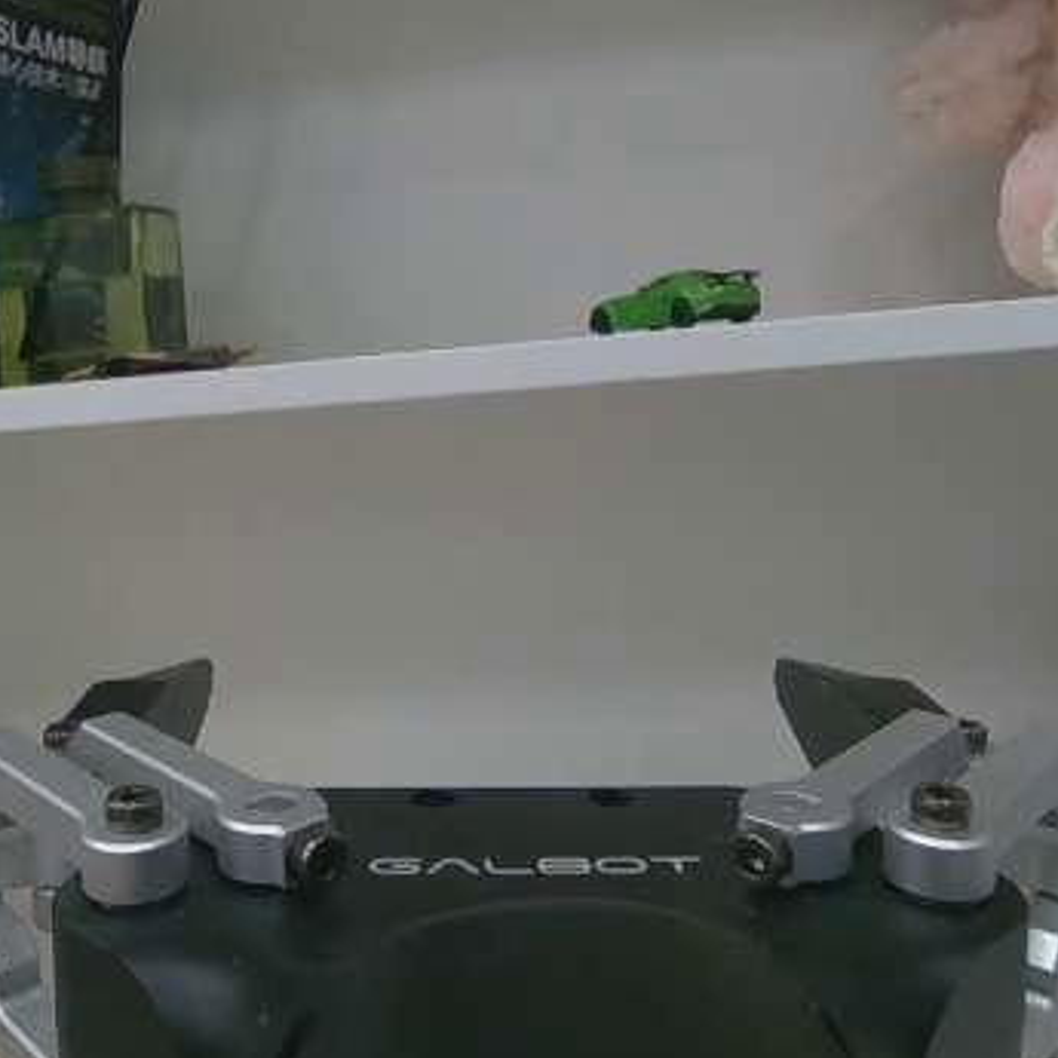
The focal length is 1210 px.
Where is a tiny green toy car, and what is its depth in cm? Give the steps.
Pixel: (685, 299)
Edge pixels: (597, 306), (759, 292)
Span in pixels = √((759 − 597)² + (306 − 292)²) = 163 px
Real span ≈ 7.3 cm
Distance from the camera = focal length × real span ÷ span in pixels = 1210 × 7.3 ÷ 163 = 54.2 cm
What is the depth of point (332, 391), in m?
0.48
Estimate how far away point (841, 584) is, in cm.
67.7
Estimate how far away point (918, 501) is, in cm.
66.7
